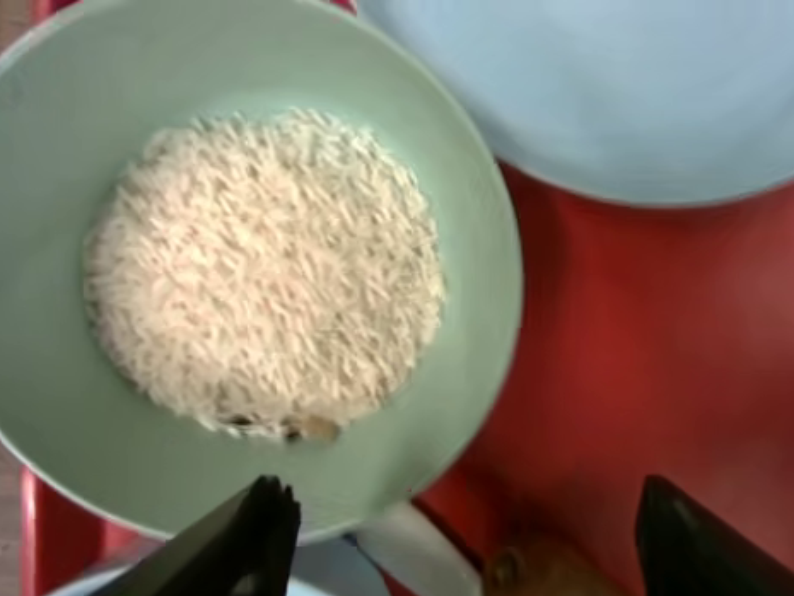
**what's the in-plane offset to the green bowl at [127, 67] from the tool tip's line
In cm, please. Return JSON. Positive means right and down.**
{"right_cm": -7.1, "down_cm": -6.7}

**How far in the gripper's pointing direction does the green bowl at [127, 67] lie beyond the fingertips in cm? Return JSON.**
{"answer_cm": 5.6}

